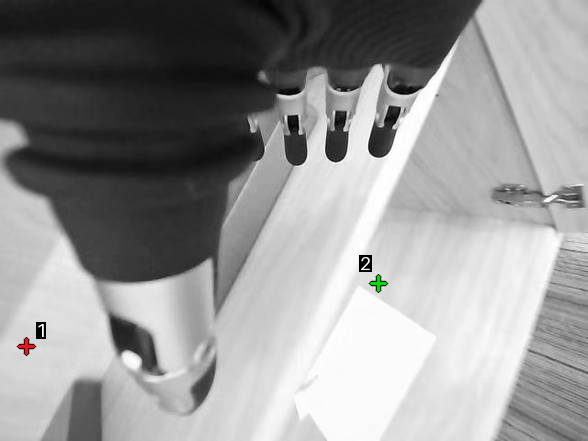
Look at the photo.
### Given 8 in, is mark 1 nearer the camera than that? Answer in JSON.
{"answer": false}

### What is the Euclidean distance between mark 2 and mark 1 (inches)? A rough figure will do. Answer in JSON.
{"answer_in": 19}

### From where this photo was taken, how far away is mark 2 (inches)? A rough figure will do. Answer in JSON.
{"answer_in": 18}

